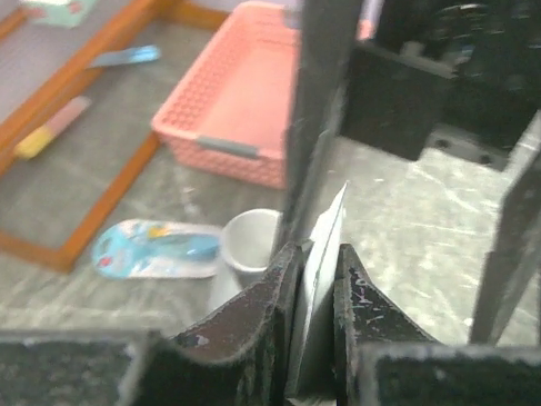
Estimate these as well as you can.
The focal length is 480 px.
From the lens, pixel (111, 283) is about 580 millimetres away.
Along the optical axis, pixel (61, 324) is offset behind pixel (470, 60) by 399 millimetres.
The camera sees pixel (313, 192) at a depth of 161 millimetres.
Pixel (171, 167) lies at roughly 674 millimetres from the camera.
